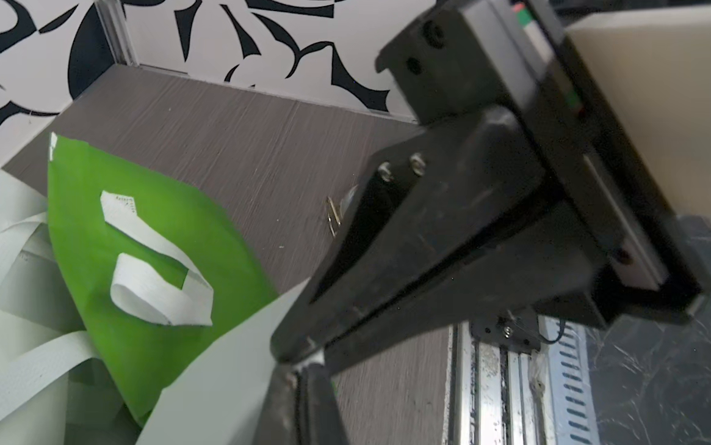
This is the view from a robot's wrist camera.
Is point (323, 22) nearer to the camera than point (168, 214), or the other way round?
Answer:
Point (168, 214)
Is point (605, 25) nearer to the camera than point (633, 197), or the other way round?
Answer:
Point (605, 25)
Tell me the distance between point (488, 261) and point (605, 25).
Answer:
2.3 inches
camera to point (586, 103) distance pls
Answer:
4.6 inches
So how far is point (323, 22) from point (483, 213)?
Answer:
26.8 inches
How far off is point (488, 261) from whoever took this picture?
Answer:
4.4 inches
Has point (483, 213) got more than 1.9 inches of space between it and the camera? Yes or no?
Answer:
Yes
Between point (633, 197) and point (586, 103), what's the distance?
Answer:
1.1 inches
